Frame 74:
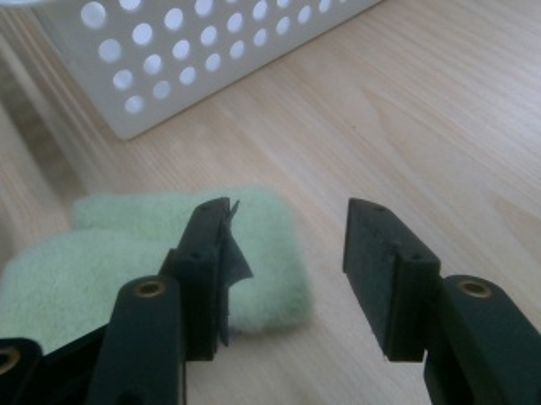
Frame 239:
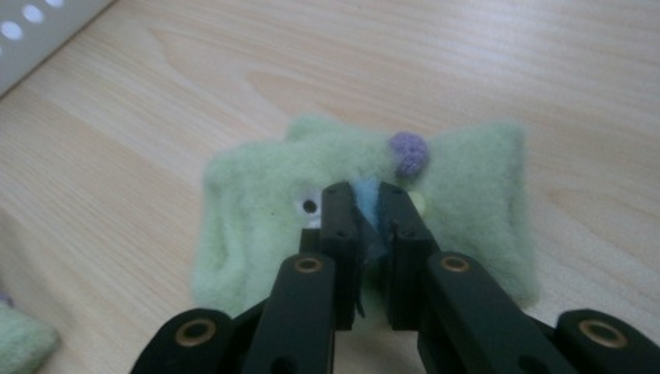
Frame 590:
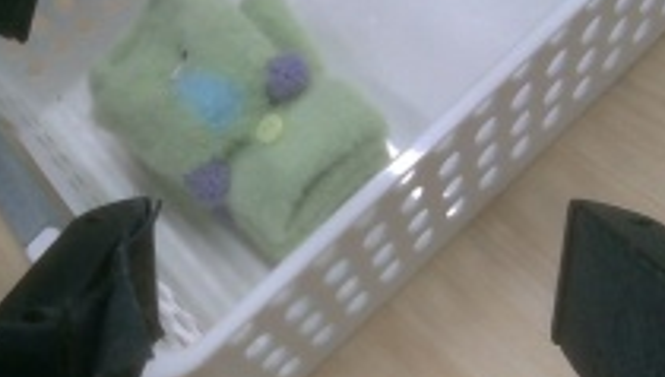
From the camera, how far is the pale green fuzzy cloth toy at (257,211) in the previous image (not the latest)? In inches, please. Approx. 4.6 inches.
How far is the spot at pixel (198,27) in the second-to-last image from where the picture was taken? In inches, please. Approx. 7.6 inches.
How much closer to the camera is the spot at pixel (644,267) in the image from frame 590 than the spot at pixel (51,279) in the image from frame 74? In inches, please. 1.8 inches.
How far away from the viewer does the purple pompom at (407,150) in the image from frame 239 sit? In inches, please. Approx. 4.2 inches.
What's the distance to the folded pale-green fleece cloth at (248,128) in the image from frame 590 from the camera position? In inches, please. Approx. 9.6 inches.
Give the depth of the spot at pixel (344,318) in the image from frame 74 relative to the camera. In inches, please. Approx. 5.8 inches.
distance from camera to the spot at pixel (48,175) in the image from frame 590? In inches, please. Approx. 9.2 inches.
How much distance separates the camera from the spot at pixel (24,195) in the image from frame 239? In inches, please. Approx. 6.3 inches.
